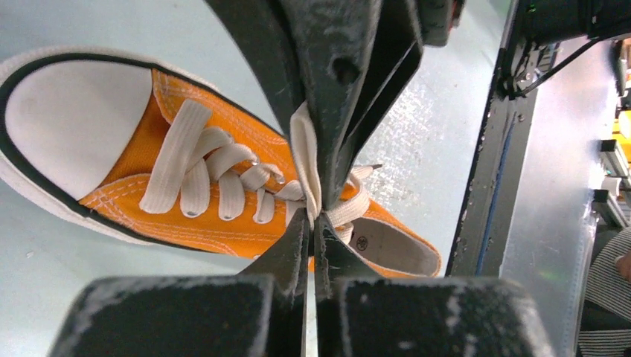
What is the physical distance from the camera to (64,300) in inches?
6.16

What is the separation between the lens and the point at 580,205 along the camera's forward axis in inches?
25.72

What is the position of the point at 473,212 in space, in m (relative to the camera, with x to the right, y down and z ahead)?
(0.192, 0.041, 0.392)

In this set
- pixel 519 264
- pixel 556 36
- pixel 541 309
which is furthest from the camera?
pixel 541 309

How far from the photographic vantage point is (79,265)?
0.159 metres

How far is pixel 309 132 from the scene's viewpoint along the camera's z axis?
10.7 cm

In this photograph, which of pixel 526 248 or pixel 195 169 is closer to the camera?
pixel 195 169

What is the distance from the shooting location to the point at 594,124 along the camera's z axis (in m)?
0.695

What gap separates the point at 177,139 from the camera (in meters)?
0.131

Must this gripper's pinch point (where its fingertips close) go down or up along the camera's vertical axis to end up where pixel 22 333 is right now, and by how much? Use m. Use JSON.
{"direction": "down", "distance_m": 0.054}

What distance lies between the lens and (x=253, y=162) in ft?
0.532

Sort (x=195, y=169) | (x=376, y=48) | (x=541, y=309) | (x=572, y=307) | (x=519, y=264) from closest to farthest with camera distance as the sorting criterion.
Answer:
(x=376, y=48)
(x=195, y=169)
(x=519, y=264)
(x=541, y=309)
(x=572, y=307)

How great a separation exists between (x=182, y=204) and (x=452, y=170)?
0.309 meters

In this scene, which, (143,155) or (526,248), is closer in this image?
(143,155)

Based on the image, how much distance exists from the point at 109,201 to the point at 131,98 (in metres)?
0.044

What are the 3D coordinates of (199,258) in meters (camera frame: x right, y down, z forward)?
(-0.073, 0.049, 0.195)

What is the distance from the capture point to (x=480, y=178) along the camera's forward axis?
39.8 cm

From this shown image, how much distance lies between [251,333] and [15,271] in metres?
0.177

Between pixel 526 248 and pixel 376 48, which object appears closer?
pixel 376 48

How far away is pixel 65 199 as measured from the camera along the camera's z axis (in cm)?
12.6

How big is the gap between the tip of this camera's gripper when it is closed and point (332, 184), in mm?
26

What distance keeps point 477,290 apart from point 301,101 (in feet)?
0.268

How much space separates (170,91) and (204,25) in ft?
0.225

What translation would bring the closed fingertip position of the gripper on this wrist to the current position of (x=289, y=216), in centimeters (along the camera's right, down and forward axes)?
(-1.2, 0.1, 1.2)

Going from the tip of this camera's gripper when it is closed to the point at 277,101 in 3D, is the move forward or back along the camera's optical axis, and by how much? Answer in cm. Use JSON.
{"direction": "back", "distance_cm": 4.3}

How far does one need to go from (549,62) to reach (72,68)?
1.916 feet

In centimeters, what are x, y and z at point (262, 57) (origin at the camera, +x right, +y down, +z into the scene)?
(-1.6, -3.5, 9.3)
